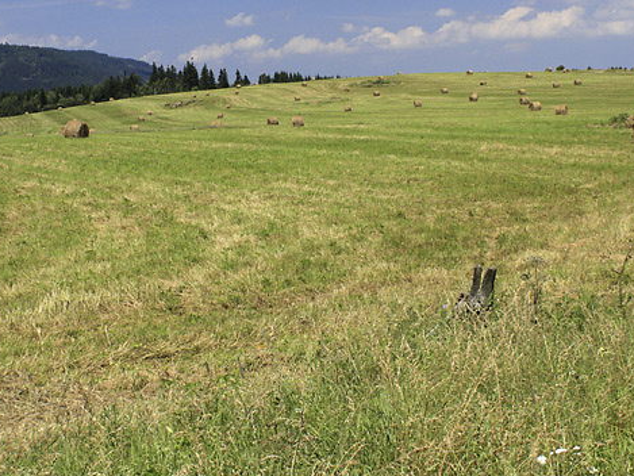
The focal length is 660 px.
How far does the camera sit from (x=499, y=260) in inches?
542

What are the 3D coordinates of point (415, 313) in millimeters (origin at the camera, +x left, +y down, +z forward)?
(-1371, 1041, 9390)

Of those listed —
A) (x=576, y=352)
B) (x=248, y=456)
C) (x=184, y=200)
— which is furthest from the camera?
(x=184, y=200)

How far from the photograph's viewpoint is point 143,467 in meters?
4.77

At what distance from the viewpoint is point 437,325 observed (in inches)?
327

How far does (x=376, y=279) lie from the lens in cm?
1252

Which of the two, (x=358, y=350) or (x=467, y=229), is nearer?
(x=358, y=350)

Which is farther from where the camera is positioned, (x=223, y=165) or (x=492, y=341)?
(x=223, y=165)

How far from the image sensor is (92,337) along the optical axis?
31.1 ft

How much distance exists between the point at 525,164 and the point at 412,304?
1944 centimetres

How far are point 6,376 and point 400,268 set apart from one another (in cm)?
755

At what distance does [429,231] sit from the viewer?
54.2 ft

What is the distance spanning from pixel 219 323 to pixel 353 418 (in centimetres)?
489

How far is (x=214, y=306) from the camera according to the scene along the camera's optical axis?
11.1m

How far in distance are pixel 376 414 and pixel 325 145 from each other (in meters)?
32.8

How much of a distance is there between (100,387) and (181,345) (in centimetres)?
162

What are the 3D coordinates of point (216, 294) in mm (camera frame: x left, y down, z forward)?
(1778, 984, 11742)

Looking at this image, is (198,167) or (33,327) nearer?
(33,327)

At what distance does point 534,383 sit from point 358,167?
74.8 feet

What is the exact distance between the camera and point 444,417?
5328 millimetres

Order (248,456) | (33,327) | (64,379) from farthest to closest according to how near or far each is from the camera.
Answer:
(33,327) > (64,379) > (248,456)

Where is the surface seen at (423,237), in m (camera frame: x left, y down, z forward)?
(-2.53, -0.03, 15.93)

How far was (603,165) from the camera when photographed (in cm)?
2702
